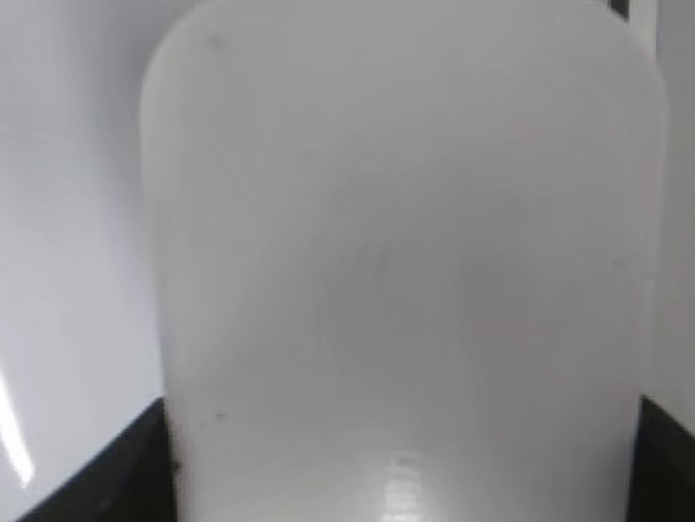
Please determine whether the point at (x=125, y=355) is closer to the camera than the eraser at (x=401, y=344). Format: JSON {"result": false}
Please determine whether the point at (x=368, y=48) is closer to the camera than the point at (x=87, y=174). Format: JSON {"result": true}
Please determine whether the point at (x=635, y=92) is closer to the camera than the point at (x=46, y=154). Format: JSON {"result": true}
At what distance from the camera does the point at (x=18, y=409) appear? Report lengths in m. Format: JSON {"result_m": 0.183}
What's the depth of the point at (x=120, y=427) in this frame? Report lengths in m. Format: JSON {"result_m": 0.182}
Next, the distance between the point at (x=635, y=92) and the point at (x=120, y=427). Report lengths in m. Format: JSON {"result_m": 0.135}
What is the direct line distance between the eraser at (x=401, y=344) and the point at (x=87, y=174)? Report lengths in m. Format: JSON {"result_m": 0.084}
Calculate the distance from the point at (x=368, y=48) to the point at (x=18, y=409). Report lengths in m. Format: JSON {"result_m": 0.130}
